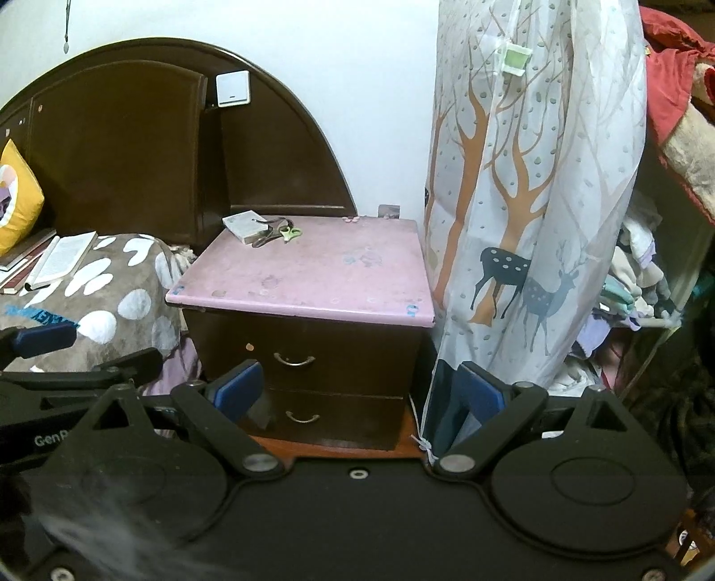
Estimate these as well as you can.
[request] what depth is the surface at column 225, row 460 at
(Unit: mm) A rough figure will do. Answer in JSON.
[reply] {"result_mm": 55}
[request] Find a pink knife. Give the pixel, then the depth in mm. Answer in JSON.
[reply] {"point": null, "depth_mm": null}
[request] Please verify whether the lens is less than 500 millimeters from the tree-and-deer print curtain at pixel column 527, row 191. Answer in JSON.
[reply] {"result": true}
